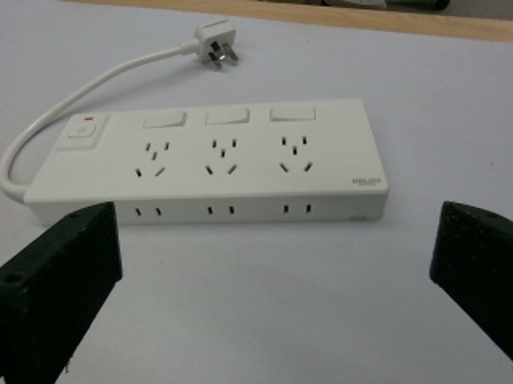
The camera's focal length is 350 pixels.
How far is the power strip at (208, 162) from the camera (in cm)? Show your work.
Physical span: about 20.9 cm
Endpoints: (43, 165), (378, 159)
Apparent span = sqrt((378 - 43)^2 + (165 - 159)^2) = 335 px
Depth = focal length * physical span / apparent span = 350 * 20.9 / 335 = 21.8 cm
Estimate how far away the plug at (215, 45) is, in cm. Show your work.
Physical span: about 4.0 cm
Endpoints: (213, 22), (218, 68)
Apparent span = sqrt((218 - 213)^2 + (68 - 22)^2) = 46 px
Depth = focal length * physical span / apparent span = 350 * 4.0 / 46 = 30.4 cm
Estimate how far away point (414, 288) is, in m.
0.172
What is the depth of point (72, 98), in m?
0.298
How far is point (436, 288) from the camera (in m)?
0.171
